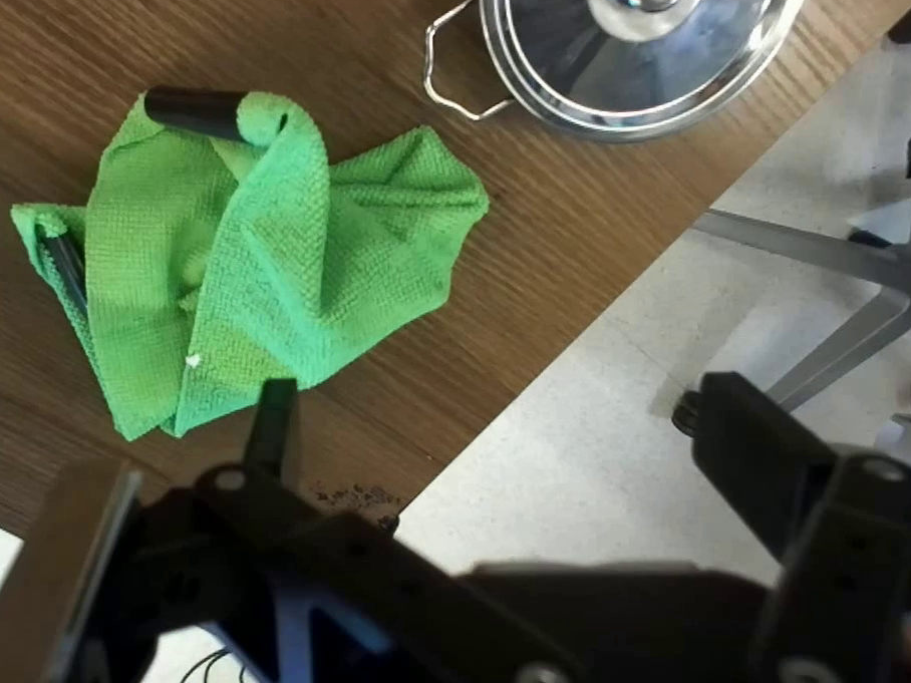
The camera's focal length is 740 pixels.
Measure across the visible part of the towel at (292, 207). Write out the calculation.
True span ≈ 14.2 cm
Endpoints: (71, 322), (436, 134)
Span in pixels = √((436 - 71)² + (322 - 134)²) = 411 px
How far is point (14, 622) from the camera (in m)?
0.085
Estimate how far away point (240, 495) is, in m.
0.110
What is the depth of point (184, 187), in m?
0.240
